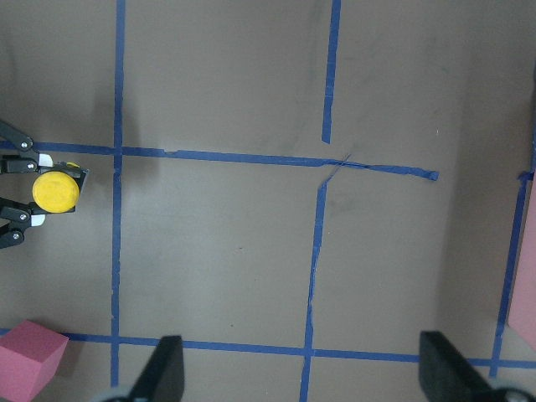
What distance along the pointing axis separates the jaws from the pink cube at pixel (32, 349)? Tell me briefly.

0.268 metres or so.

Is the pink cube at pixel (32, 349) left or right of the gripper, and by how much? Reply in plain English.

For the pink cube at pixel (32, 349): 0.287 metres to the left.

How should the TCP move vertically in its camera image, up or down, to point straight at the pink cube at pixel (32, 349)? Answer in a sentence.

It has to go down to point at the pink cube at pixel (32, 349).

